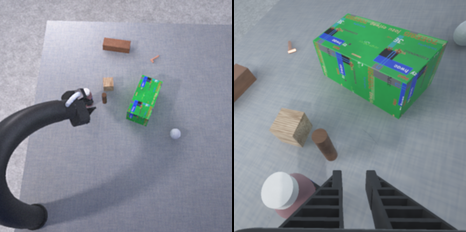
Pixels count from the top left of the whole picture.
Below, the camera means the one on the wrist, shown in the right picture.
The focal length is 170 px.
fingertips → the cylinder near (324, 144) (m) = 0.078
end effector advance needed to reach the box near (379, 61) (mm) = 130
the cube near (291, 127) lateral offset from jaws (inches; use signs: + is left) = +3.2
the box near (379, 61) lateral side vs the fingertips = right
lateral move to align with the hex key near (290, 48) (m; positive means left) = +0.134
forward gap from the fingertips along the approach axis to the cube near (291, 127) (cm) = 12.2
